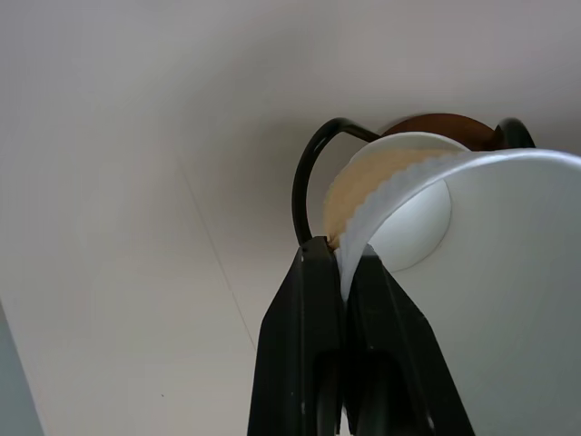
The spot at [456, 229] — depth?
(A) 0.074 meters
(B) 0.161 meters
B

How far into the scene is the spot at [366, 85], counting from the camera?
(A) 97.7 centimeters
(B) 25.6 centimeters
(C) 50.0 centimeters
B

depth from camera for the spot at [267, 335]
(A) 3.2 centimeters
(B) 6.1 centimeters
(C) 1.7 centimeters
B

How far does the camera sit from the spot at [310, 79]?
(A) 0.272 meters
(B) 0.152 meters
A

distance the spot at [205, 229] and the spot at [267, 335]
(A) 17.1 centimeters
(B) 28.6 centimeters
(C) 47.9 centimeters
B

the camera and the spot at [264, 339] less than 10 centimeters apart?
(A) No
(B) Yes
B

